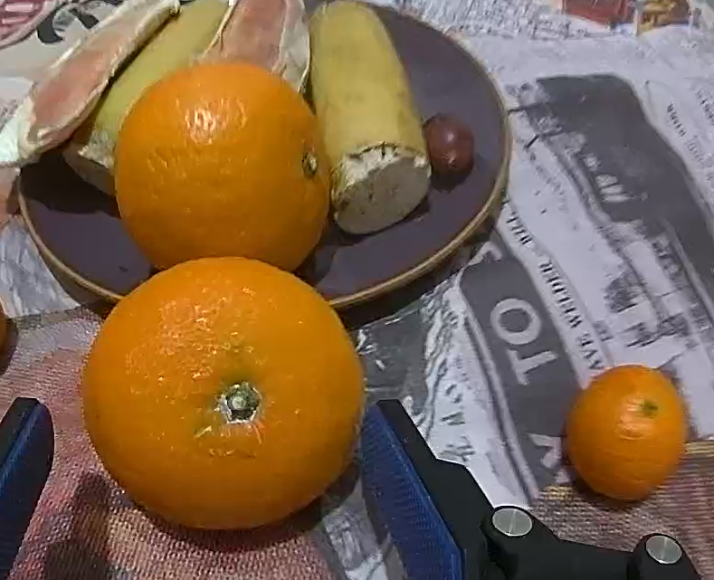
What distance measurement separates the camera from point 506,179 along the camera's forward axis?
20.0 centimetres

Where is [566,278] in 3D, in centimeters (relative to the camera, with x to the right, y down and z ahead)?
(6.9, -0.3, 17.4)

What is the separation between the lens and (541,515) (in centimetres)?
13.0

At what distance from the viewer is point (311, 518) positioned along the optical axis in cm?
12.8

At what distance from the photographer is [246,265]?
0.12 meters

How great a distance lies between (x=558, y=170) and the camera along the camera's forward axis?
205mm

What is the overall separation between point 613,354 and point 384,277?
0.248ft

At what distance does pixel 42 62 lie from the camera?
0.849 feet

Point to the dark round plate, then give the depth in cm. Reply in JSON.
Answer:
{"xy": [483, 217], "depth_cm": 17.2}

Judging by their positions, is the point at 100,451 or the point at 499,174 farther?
the point at 499,174

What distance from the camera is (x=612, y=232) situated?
0.19 metres

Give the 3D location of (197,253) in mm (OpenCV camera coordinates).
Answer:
(-40, -9, 136)

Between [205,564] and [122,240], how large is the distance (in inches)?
4.56

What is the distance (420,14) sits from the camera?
1.055ft

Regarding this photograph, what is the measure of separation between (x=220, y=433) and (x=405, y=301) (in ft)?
0.27

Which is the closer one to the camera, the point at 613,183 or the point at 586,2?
the point at 613,183

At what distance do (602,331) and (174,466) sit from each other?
5.11 inches

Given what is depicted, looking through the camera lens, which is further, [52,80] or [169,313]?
[52,80]
